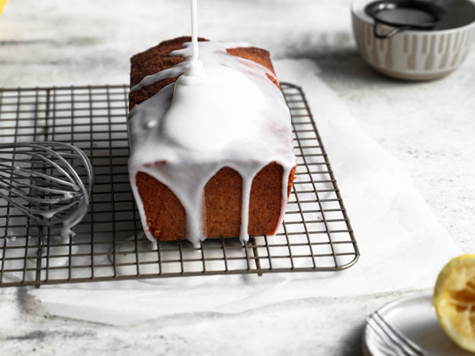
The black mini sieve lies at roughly 121.3 centimeters from the camera.
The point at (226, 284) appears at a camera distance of 88.6 centimeters.
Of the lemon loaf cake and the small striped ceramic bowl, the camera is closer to the lemon loaf cake.
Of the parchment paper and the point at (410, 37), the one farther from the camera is the point at (410, 37).
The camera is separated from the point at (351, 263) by 89.2 centimeters.
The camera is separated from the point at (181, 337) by 84.1 centimeters.
